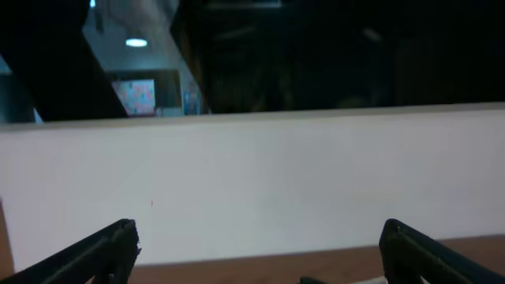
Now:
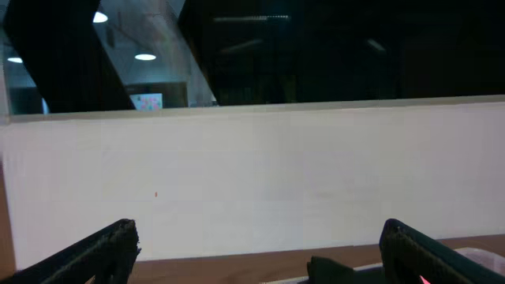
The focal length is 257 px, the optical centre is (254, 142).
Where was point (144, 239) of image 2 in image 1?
[143, 241]
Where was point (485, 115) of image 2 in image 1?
[479, 122]
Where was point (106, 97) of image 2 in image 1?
[99, 103]
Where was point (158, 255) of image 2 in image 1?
[156, 259]
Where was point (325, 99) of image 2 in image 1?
[321, 105]
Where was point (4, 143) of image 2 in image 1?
out of view
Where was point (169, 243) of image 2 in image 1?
[166, 247]
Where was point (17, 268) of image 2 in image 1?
[16, 269]
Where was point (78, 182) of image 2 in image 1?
[74, 190]
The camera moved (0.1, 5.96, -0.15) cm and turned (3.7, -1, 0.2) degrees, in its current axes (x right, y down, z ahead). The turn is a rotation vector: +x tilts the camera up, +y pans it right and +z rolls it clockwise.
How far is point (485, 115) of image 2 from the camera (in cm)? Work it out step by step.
Match in image 1: (479, 122)
Lens distortion: small
Corrected for the turn = (479, 122) rotated by (-3.7, 1, -0.2) degrees = (486, 138)
Shift in y = 138 - 115 = 23 px
Pixels from centre = 138 - 142 = -4 px
Depth = (focal length * move down - pixels from centre * move ahead) / shift = (257 * 5.96 - (-4) * (-0.15)) / 23 = (1531.72 - 0.6) / 23 = 1531.12 / 23 = 66.6 cm
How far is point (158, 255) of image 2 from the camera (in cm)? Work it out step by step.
Match in image 1: (156, 259)
Lens distortion: small
Corrected for the turn = (156, 259) rotated by (-3.7, 1, -0.2) degrees = (158, 279)
Shift in y = 279 - 255 = 24 px
Pixels from centre = 279 - 142 = 137 px
Depth = (focal length * move down - pixels from centre * move ahead) / shift = (257 * 5.96 - 137 * (-0.15)) / 24 = (1531.72 - (-20.55)) / 24 = 1552.27 / 24 = 64.7 cm
